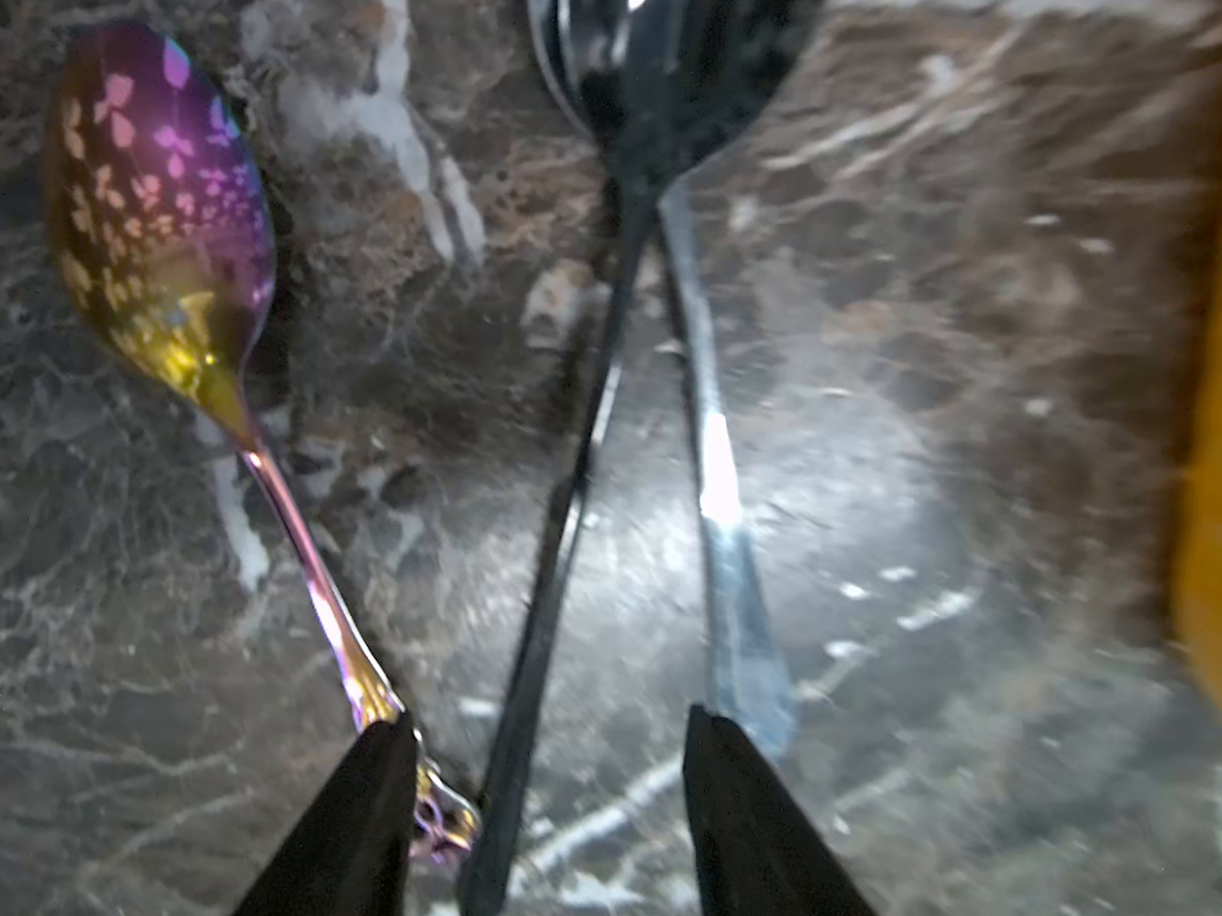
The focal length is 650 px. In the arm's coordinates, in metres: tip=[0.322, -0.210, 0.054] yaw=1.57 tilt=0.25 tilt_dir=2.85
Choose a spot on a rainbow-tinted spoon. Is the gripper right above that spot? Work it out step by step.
Rainbow-tinted spoon: at (156, 214)
Where the gripper would land: (525, 595)
Offset right in the image ≈ -0.055 m
Offset up in the image ≈ 0.070 m
Image right, in the arm's axes = (cos(yaw), sin(yaw)) = (cos(1.57), sin(1.57)) = (0.001, 1.000)
Image up, in the arm's axes = (-sin(yaw), cos(yaw)) = (-1.000, 0.001)
Move = offset right * image right + offset up * image up = -0.055 * (0.001, 1.000) + 0.070 * (-1.000, 0.001) = (-0.070, -0.055) m
New position = tip + move = (0.322, -0.210) + (-0.070, -0.055) = (0.252, -0.265) m
Distance to move = sqrt((-0.070)^2 + (-0.055)^2) = 0.089 m
Lined up (within 0.02 m)? 0.089 >= 0.02, so no
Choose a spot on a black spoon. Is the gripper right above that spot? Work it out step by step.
Black spoon: at (675, 23)
Where the gripper would land: (525, 595)
Offset right in the image ≈ 0.020 m
Offset up in the image ≈ 0.094 m
Image right, in the arm's axes = (cos(yaw), sin(yaw)) = (cos(1.57), sin(1.57)) = (0.001, 1.000)
Image up, in the arm's axes = (-sin(yaw), cos(yaw)) = (-1.000, 0.001)
Move = offset right * image right + offset up * image up = 0.020 * (0.001, 1.000) + 0.094 * (-1.000, 0.001) = (-0.094, 0.020) m
New position = tip + move = (0.322, -0.210) + (-0.094, 0.020) = (0.228, -0.190) m
Distance to move = sqrt((-0.094)^2 + 0.020^2) = 0.096 m
Lined up (within 0.02 m)? 0.096 >= 0.02, so no
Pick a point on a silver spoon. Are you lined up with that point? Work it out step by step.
Silver spoon: at (718, 495)
Where the gripper would land: (525, 595)
Offset right in the image ≈ 0.039 m
Offset up in the image ≈ 0.019 m
Image right, in the arm's axes = (cos(yaw), sin(yaw)) = (cos(1.57), sin(1.57)) = (0.001, 1.000)
Image up, in the arm's axes = (-sin(yaw), cos(yaw)) = (-1.000, 0.001)
Move = offset right * image right + offset up * image up = 0.039 * (0.001, 1.000) + 0.019 * (-1.000, 0.001) = (-0.019, 0.039) m
New position = tip + move = (0.322, -0.210) + (-0.019, 0.039) = (0.303, -0.171) m
Distance to move = sqrt((-0.019)^2 + 0.039^2) = 0.043 m
Lined up (within 0.02 m)? 0.043 >= 0.02, so no
